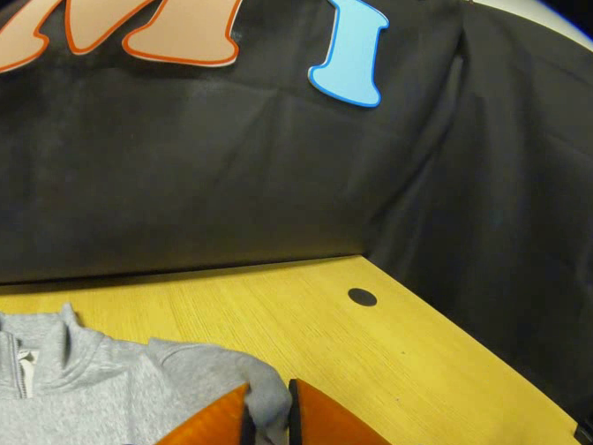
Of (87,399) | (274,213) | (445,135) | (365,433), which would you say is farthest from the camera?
(445,135)

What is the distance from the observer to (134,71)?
0.225 metres

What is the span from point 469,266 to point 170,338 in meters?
0.674

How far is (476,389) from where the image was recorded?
0.825 ft

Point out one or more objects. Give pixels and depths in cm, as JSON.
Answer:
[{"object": "grey sweatshirt", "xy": [65, 392], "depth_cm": 12.9}]

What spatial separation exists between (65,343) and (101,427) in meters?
0.113

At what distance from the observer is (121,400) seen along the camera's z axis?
0.142 m

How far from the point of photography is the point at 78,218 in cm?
24.5

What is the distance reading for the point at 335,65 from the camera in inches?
14.88

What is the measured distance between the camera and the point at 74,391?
0.135 m

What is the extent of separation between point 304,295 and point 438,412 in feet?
0.852

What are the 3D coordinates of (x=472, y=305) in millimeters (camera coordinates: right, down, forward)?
(462, 221, 600)

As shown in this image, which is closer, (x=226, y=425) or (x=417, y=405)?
(x=226, y=425)

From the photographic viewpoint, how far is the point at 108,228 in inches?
10.57

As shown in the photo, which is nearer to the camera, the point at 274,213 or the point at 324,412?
the point at 324,412

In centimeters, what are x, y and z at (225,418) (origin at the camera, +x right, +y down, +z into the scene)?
(-2.6, 8.3, 8.0)

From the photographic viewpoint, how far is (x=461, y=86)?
585 mm

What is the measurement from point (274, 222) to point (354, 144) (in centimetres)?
18.5
